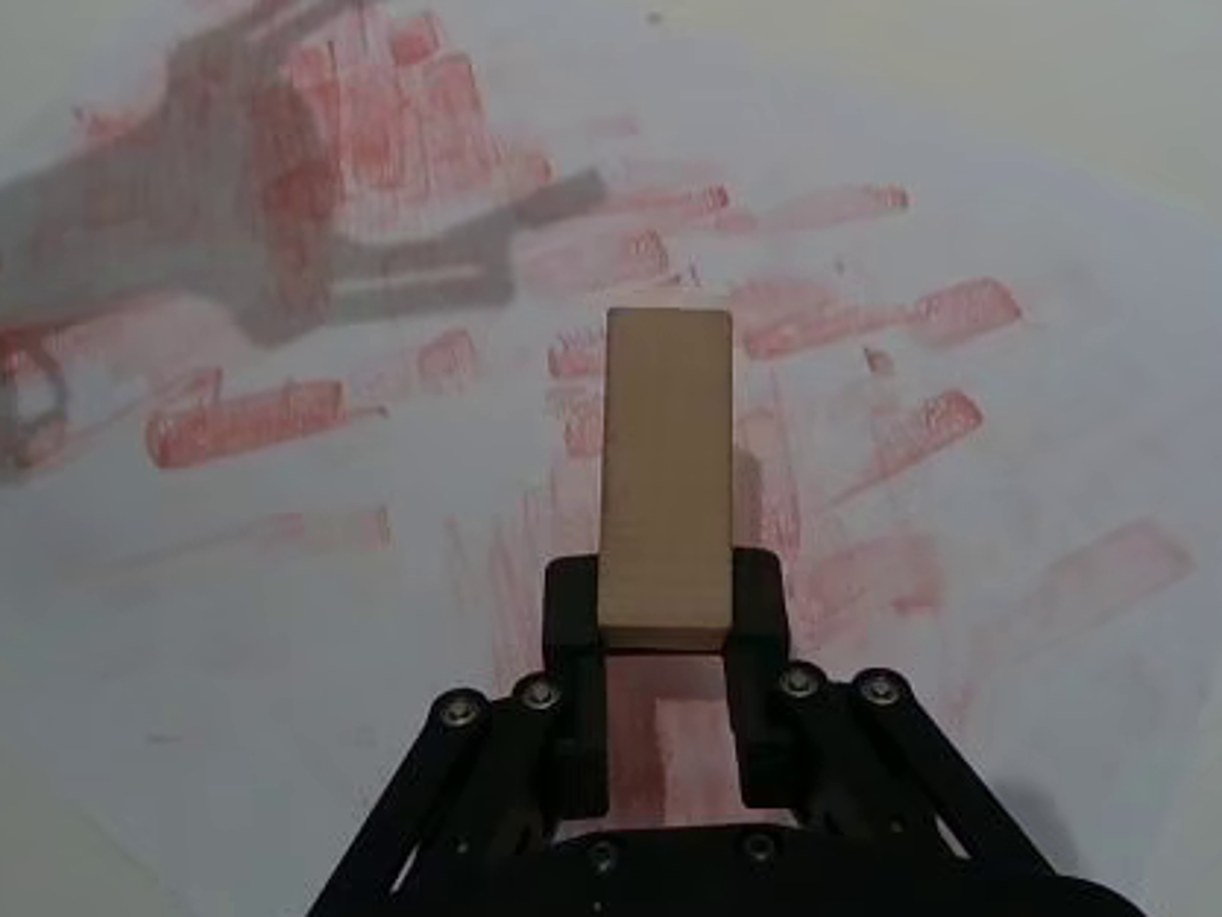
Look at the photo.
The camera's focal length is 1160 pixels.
### What width must the gripper clear to close on the stamp in centimetres?
1.9 centimetres

### How much length does the stamp have?
[A] 4.9 centimetres
[B] 1.6 centimetres
[C] 2.8 centimetres
A

### What's the distance from my viewpoint to the stamp?
[A] 24.7 centimetres
[B] 37.3 centimetres
[C] 16.4 centimetres
C

